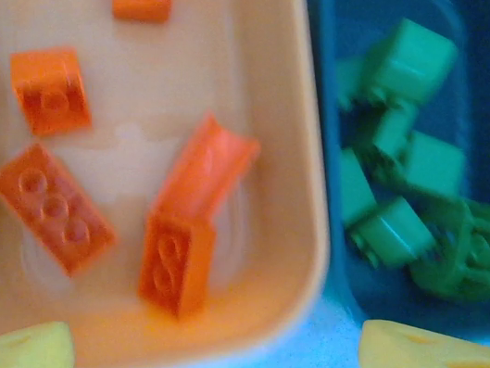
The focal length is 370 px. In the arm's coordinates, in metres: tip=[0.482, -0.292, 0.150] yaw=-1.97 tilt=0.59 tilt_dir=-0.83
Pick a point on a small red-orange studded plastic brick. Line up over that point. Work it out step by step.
Small red-orange studded plastic brick: pixel (179, 243)
Going straight down, the gripper lands at: (162, 286)
Offset right in the image ≈ 0.007 m
Offset up in the image ≈ 0.022 m
Image right, in the arm's axes = (cos(yaw), sin(yaw)) = (cos(-1.97), sin(-1.97)) = (-0.389, -0.921)
Image up, in the arm's axes = (-sin(yaw), cos(yaw)) = (0.921, -0.389)
Move = offset right × image right + offset up × image up = 0.007 × (-0.389, -0.921) + 0.022 × (0.921, -0.389) = (0.018, -0.015) m
Goal = tip + move = (0.482, -0.292) + (0.018, -0.015) = (0.500, -0.307) m
Distance to move = √(0.018² + (-0.015)²) = 0.023 m
Already lined up (within 0.02 m)? 0.023 ≥ 0.02, so no
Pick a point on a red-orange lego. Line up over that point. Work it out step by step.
Red-orange lego: pixel (39, 190)
Going straight down, the gripper lands at: (162, 286)
Offset right in the image ≈ -0.061 m
Offset up in the image ≈ 0.049 m
Image right, in the arm's axes = (cos(yaw), sin(yaw)) = (cos(-1.97), sin(-1.97)) = (-0.389, -0.921)
Image up, in the arm's axes = (-sin(yaw), cos(yaw)) = (0.921, -0.389)
Move = offset right × image right + offset up × image up = -0.061 × (-0.389, -0.921) + 0.049 × (0.921, -0.389) = (0.069, 0.037) m
Goal = tip + move = (0.482, -0.292) + (0.069, 0.037) = (0.551, -0.255) m
Distance to move = √(0.069² + 0.037²) = 0.078 m
Already lined up (within 0.02 m)? 0.078 ≥ 0.02, so no
